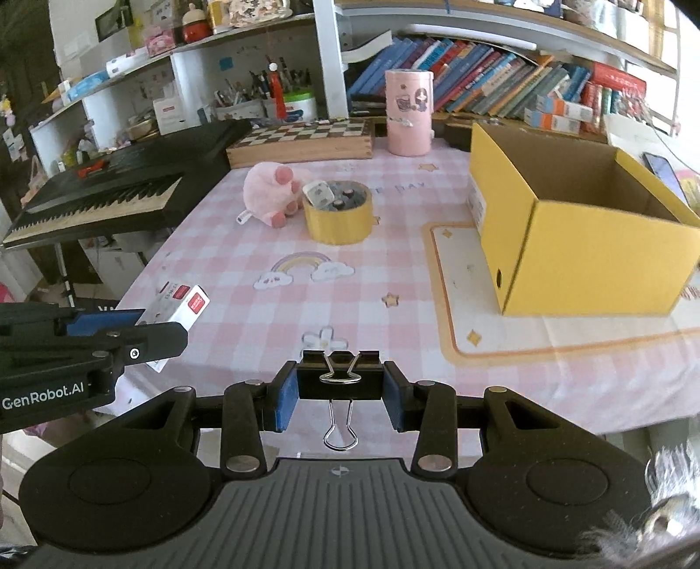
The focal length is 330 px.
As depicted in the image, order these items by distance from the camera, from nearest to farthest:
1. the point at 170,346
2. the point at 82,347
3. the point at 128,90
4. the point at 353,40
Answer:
the point at 82,347
the point at 170,346
the point at 353,40
the point at 128,90

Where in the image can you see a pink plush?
[271, 190]

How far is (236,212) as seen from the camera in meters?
0.466

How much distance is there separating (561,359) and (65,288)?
144.7cm

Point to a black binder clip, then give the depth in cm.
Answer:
(340, 379), 12.5 cm

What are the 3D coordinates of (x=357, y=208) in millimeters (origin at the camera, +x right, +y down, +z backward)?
(21, -89, -350)

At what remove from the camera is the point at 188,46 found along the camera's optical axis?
1.922 ft

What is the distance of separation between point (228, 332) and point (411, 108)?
47.3cm

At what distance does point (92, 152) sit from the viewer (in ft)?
2.732

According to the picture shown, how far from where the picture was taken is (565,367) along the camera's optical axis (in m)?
0.222

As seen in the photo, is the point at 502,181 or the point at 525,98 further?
the point at 525,98

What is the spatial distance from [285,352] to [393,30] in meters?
0.729

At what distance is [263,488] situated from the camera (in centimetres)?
4.8

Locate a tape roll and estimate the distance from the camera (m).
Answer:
(337,219), 0.351 m

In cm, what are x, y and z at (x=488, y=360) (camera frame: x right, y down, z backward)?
(12.1, 5.6, -24.0)

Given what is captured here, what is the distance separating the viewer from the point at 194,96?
735 mm

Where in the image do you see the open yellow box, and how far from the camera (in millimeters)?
(569,245), 206 millimeters

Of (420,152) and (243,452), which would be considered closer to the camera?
(243,452)

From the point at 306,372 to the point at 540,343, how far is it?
0.222 metres

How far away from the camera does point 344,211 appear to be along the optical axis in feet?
1.139

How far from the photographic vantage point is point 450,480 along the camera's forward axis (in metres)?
0.052
